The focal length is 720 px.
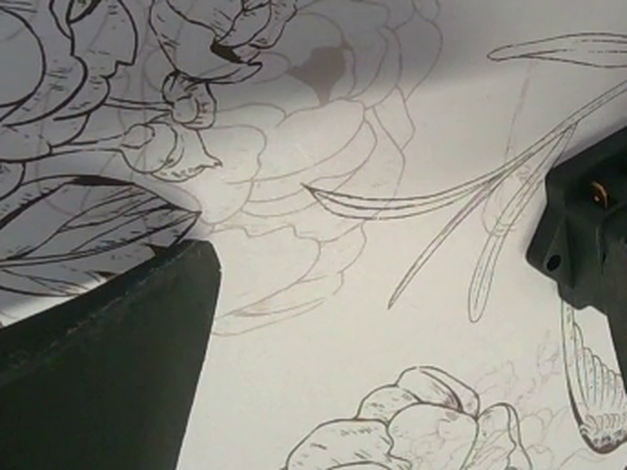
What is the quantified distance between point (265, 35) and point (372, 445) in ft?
0.431

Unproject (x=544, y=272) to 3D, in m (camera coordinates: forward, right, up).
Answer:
(0.211, 0.070, -0.011)

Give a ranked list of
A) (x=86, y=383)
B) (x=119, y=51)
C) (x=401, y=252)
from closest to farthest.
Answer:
(x=86, y=383) → (x=119, y=51) → (x=401, y=252)

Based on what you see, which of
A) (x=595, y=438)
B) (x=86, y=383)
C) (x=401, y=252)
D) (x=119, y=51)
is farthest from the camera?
(x=595, y=438)

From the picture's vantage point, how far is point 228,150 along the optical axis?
15.5 cm

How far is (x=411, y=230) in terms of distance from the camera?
0.187 meters

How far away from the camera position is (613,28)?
0.184 m

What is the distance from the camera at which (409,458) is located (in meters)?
0.233

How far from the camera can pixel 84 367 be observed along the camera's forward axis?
0.329 feet

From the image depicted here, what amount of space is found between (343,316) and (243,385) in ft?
0.100

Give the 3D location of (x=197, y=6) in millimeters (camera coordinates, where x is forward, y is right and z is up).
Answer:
(138, -22, 44)

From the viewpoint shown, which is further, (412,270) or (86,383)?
(412,270)

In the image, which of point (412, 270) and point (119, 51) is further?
point (412, 270)

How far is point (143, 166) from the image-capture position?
14.9 centimetres

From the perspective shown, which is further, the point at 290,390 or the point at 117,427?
the point at 290,390

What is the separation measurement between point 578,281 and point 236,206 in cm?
11.4

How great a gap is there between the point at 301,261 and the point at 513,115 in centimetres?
6.7

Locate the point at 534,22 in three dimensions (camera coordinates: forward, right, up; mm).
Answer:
(172, 56, 54)

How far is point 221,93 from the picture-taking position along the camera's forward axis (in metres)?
0.148

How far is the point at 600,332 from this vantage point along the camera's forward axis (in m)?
0.248

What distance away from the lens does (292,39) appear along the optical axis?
14.9cm

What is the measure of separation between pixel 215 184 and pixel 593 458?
21.4 cm
